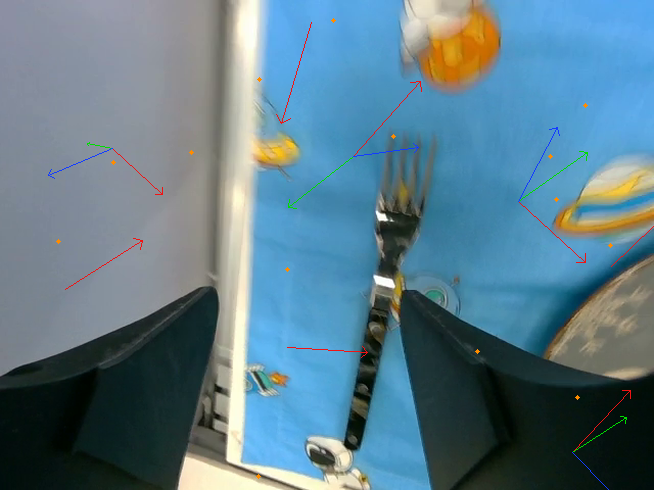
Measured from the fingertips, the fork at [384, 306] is 0.087 m away.
